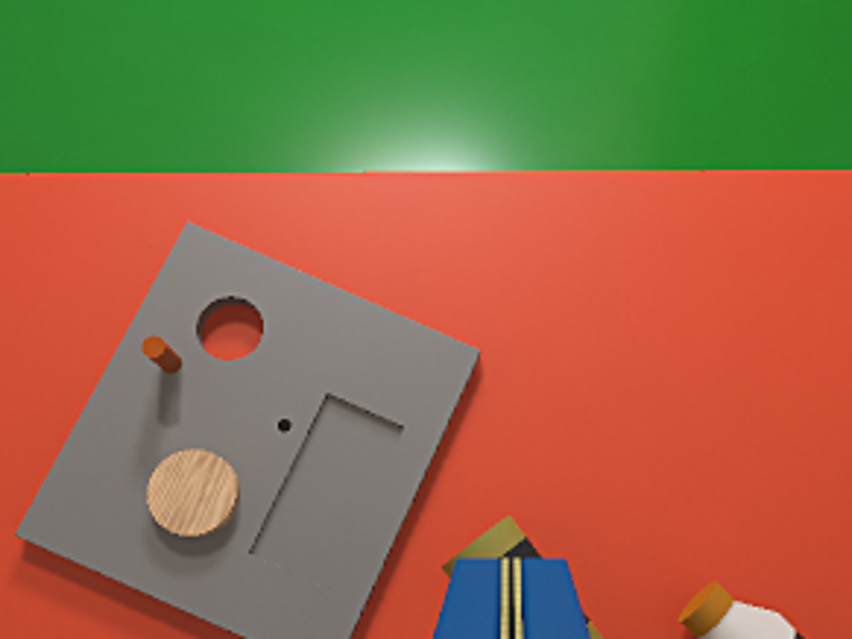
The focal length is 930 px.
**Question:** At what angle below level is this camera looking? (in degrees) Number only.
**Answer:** 73

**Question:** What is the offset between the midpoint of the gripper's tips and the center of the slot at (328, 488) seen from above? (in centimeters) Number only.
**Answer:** 9.9

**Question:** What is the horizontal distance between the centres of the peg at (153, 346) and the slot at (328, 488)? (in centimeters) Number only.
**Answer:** 11.5

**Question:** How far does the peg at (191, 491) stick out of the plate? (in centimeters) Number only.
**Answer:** 1.2

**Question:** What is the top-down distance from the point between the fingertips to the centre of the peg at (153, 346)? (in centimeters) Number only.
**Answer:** 21.4

